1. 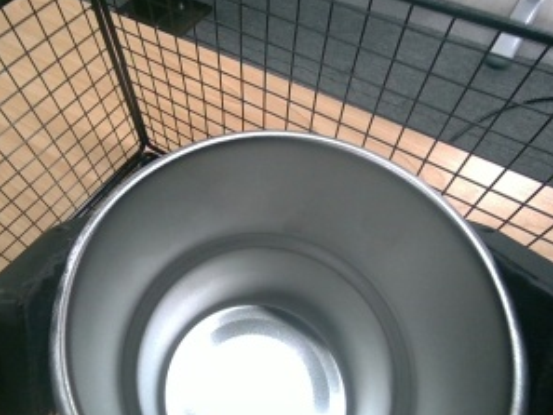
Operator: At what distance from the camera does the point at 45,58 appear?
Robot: 36.1 centimetres.
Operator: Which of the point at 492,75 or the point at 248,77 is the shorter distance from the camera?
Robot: Closer: the point at 248,77
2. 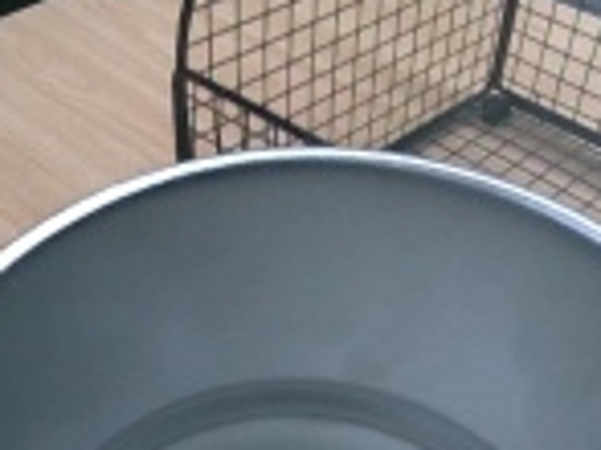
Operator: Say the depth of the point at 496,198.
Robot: The depth is 8.2 centimetres.
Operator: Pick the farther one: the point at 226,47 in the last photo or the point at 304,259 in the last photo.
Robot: I think the point at 226,47 in the last photo.
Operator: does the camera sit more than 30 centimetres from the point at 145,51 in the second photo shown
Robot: yes
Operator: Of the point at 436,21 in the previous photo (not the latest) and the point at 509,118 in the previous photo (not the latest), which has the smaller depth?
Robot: That would be the point at 509,118 in the previous photo (not the latest).
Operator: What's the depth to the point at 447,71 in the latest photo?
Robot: It's roughly 50.2 centimetres from the lens.
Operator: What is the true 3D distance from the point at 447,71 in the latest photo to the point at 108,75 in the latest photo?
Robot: Approximately 18.6 centimetres.
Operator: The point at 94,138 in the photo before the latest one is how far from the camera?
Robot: Around 30.1 centimetres.
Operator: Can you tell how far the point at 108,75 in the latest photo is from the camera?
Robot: 49.2 centimetres from the camera.
